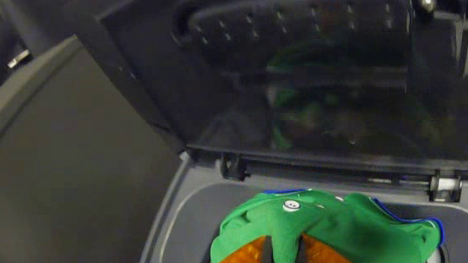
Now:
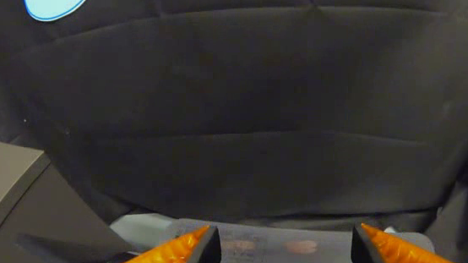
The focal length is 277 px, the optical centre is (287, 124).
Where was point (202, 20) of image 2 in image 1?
out of view
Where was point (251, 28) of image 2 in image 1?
out of view
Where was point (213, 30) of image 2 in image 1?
out of view
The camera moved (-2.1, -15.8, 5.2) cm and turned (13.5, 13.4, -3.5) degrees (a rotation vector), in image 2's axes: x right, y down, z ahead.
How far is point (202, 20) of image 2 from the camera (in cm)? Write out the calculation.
Match in image 1: out of view, so can't triangulate
Depth ≈ 52.3 cm
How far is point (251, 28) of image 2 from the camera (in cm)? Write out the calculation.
Match in image 1: out of view, so can't triangulate
Depth ≈ 53.7 cm
